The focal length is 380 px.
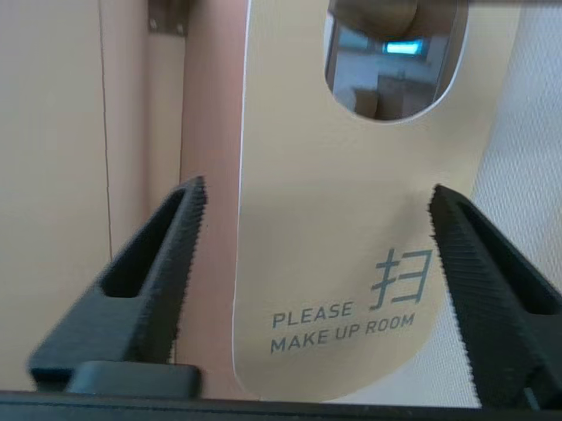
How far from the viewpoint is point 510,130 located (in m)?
0.15

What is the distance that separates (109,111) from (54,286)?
9.49 inches

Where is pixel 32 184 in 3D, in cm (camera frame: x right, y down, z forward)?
(-29.3, -3.1, 44.3)

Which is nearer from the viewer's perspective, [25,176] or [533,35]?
[533,35]

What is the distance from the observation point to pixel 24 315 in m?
0.49

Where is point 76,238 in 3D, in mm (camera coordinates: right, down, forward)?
(-267, 37, 493)

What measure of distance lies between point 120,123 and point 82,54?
3.45 inches

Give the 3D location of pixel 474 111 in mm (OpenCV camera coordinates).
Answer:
(78, -40, 150)

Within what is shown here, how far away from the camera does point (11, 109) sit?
40.7cm

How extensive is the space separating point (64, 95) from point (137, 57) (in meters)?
0.10

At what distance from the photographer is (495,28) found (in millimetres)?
142

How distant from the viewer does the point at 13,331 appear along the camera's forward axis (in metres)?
0.48

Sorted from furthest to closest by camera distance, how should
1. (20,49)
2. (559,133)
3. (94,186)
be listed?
(94,186)
(20,49)
(559,133)

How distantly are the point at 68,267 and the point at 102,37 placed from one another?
0.963 ft

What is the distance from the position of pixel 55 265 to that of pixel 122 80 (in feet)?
0.83

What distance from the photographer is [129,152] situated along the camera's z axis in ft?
1.64

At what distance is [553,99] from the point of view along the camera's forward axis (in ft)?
0.45

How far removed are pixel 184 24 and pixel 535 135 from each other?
504 millimetres

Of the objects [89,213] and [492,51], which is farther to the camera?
[89,213]

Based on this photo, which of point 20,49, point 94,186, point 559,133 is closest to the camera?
point 559,133

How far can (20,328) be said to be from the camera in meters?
0.49

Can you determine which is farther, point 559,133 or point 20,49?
point 20,49

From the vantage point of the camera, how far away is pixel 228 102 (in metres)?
0.44
